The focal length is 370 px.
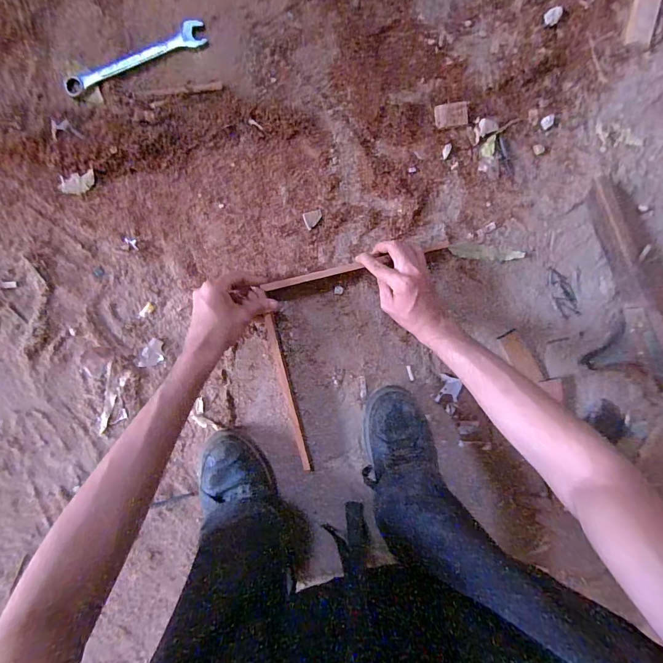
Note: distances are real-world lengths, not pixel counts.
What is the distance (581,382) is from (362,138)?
1.716 feet

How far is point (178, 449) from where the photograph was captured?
0.567m

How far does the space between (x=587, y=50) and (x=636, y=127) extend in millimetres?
142

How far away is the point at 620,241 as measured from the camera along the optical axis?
21.86 inches

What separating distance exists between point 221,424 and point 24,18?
1.938 feet

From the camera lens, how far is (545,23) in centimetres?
54.2

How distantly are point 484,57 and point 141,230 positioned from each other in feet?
1.838

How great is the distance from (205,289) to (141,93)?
0.929 feet

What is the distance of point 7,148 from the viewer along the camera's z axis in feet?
1.585

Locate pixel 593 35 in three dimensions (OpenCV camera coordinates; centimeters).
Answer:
(39.4, -44.4, 55.3)

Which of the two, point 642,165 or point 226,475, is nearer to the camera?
point 226,475

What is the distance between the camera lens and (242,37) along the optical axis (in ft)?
1.667

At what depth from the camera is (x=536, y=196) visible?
0.579 meters

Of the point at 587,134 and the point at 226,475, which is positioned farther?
the point at 587,134

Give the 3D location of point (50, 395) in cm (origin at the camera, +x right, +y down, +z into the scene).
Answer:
(-40.2, 9.2, 52.6)

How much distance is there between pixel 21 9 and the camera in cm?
46.4

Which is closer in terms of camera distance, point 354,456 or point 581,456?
point 581,456

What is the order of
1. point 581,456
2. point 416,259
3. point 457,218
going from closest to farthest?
point 581,456 → point 416,259 → point 457,218

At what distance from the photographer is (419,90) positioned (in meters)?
0.536

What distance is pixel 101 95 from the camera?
490 mm

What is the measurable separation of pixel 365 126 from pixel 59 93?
1.339 ft

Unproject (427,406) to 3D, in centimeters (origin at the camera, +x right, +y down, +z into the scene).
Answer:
(15.4, 11.9, 58.9)

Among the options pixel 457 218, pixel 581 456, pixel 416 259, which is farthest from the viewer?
pixel 457 218
